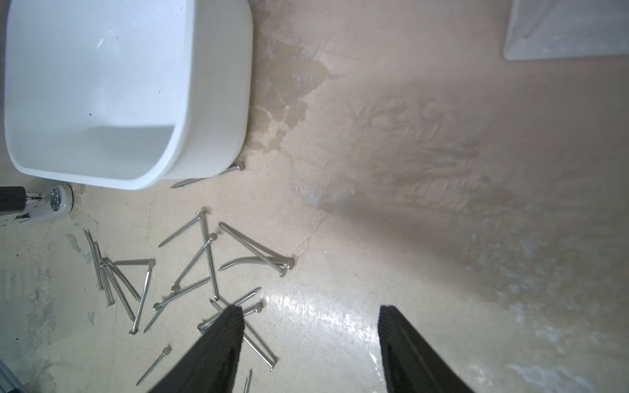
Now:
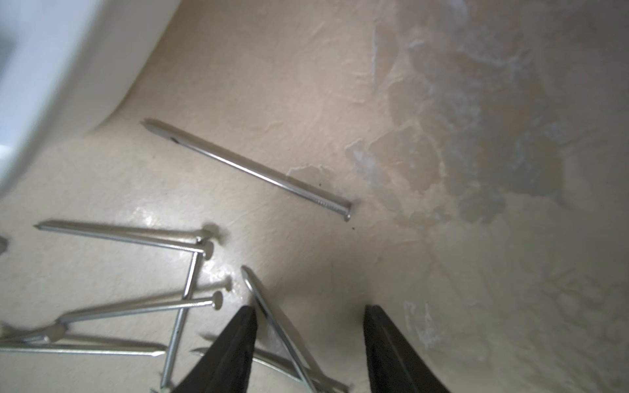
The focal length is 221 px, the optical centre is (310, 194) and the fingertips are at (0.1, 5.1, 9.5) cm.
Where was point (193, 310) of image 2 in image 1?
[210, 244]
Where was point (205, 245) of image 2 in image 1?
[202, 216]
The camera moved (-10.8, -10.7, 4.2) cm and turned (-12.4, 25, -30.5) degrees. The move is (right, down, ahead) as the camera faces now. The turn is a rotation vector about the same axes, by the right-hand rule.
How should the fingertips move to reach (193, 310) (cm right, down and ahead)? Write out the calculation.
Same point in image 1: (210, 244)
Lens distortion: small
Without the rotation = (210, 244) rotated by (12.4, -25, 30.5) degrees = (53, 93)
Parallax in y = 93 - 310 = -217 px
Pixels from centre = 93 - 194 = -101 px
Depth = (focal length * move down - pixels from centre * move ahead) / parallax = (221 * (-10.7) - (-101) * 4.2) / (-217) = (-2364.7 - (-424.2)) / (-217) = -1940.5 / (-217) = 8.9 cm
Right of the camera ~ -4.7 cm
Down from the camera ~ 4.4 cm
Offset = (right, down, depth) - fingertips = (-4.7, 4.4, 8.9) - (0.1, 5.1, 9.5) = (-4.8, -0.7, -0.6) cm
Between the fingers? maybe
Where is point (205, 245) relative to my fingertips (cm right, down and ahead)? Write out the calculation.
Same point in image 1: (202, 216)
Lens distortion: small
Without the rotation = (202, 216) rotated by (12.4, -25, 30.5) degrees = (55, 49)
Parallax in y = 49 - 245 = -196 px
Pixels from centre = 49 - 194 = -145 px
Depth = (focal length * move down - pixels from centre * move ahead) / parallax = (221 * (-10.7) - (-145) * 4.2) / (-196) = (-2364.7 - (-609)) / (-196) = -1755.7 / (-196) = 9.0 cm
Right of the camera ~ -4.2 cm
Down from the camera ~ 1.9 cm
Offset = (right, down, depth) - fingertips = (-4.2, 1.9, 9.0) - (0.1, 5.1, 9.5) = (-4.3, -3.2, -0.5) cm
Between the fingers? no
